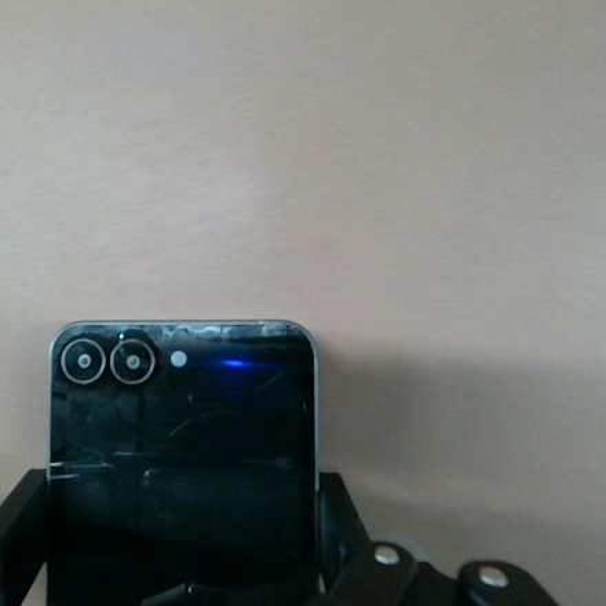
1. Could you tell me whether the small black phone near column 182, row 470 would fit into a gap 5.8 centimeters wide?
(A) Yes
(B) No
B
